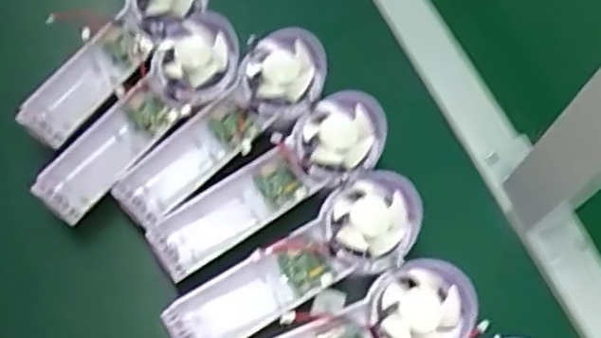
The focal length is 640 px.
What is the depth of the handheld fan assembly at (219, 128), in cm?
44.9
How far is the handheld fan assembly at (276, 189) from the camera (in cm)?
43.4
